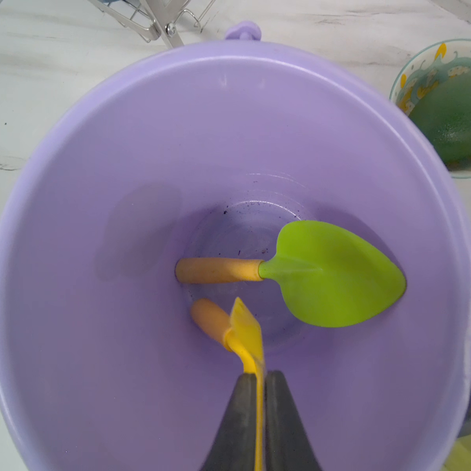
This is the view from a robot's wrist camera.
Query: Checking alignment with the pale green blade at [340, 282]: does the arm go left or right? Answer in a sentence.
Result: Relative to the end effector, the pale green blade at [340, 282] falls on the right.
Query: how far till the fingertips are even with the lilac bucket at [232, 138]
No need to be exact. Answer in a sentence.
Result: Moving straight along its axis, the tool tip reaches the level of the lilac bucket at [232, 138] after 11 centimeters.
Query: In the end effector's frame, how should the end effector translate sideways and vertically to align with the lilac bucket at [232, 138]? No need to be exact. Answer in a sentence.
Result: Aligning the claw with the lilac bucket at [232, 138] in the tool frame takes 2 centimeters to the left and 6 centimeters up.
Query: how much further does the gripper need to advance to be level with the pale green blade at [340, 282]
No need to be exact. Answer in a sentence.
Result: Depth-wise, along the approach, the pale green blade at [340, 282] lies in front of the fingers by 8 centimeters.
